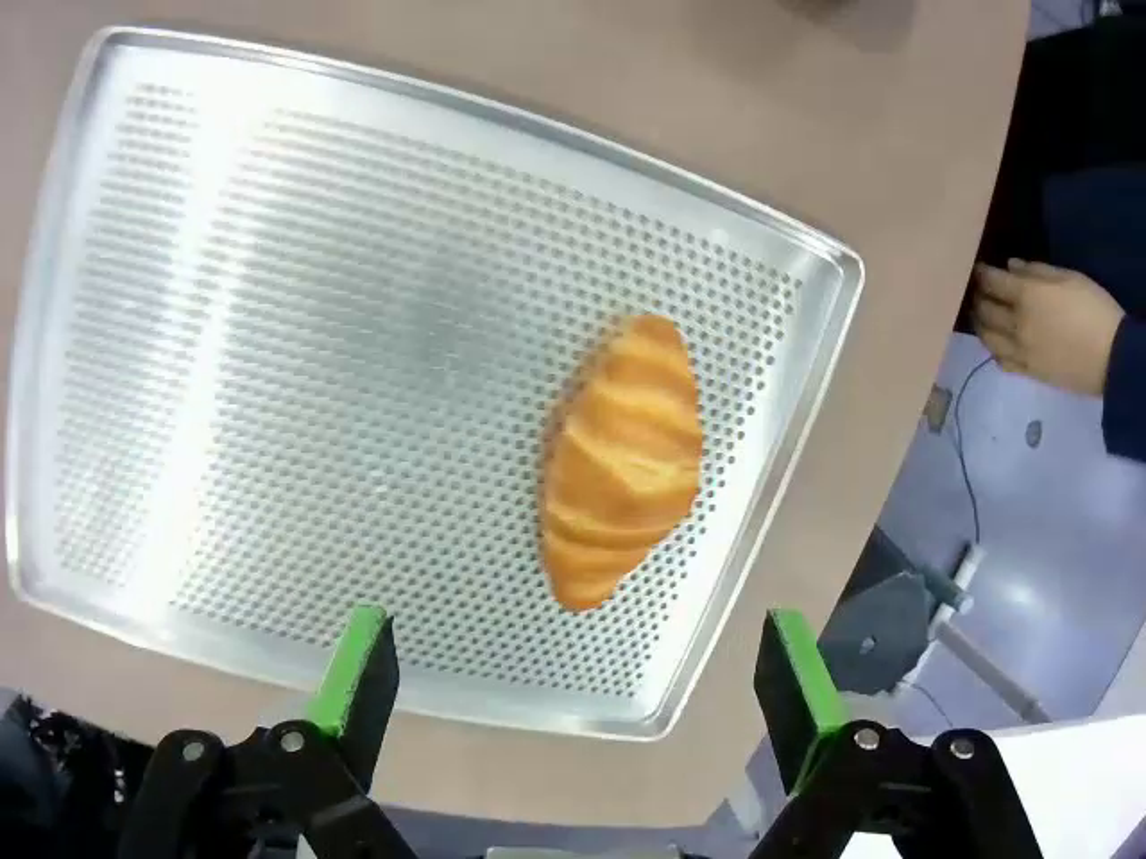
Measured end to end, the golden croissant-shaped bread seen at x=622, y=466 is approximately 13.1cm.
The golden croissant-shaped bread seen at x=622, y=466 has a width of 6.7cm.
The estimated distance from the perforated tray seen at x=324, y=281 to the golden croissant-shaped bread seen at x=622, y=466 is 15.4cm.
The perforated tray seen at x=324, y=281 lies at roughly 26.9cm from the camera.
